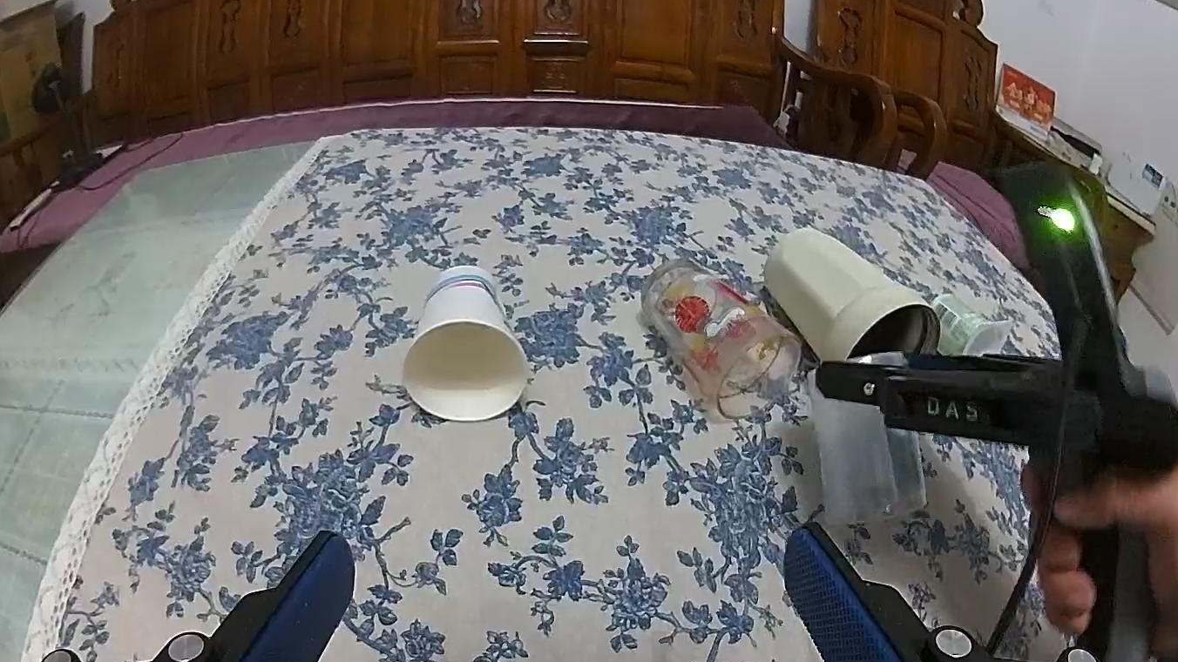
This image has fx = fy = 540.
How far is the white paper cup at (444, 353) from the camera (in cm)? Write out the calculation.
Physical span ≈ 6.4 cm
Edges: (403, 371), (509, 327)
Apparent span = √((509 - 403)² + (371 - 327)²) = 115 px
Distance = focal length × physical span / apparent span = 540 × 6.4 / 115 = 30.1 cm
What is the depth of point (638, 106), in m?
1.16
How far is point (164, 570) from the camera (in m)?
0.22
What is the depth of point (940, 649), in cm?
6.3
